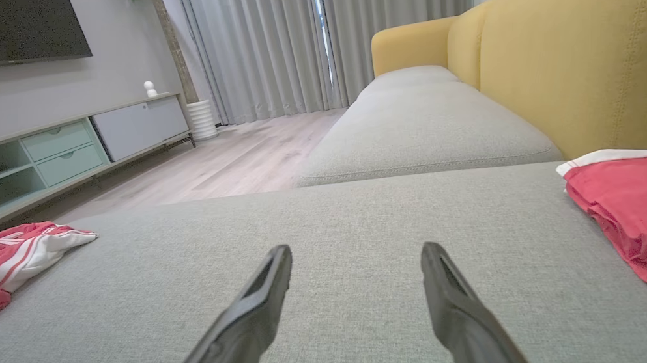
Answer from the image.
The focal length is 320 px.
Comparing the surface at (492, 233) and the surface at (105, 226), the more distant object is the surface at (105, 226).
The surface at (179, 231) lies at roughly 42 centimetres from the camera.
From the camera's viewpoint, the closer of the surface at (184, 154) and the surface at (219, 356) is the surface at (219, 356).
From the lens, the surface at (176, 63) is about 336 centimetres away.
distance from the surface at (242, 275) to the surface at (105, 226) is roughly 34 centimetres
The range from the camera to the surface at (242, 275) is 29 centimetres.
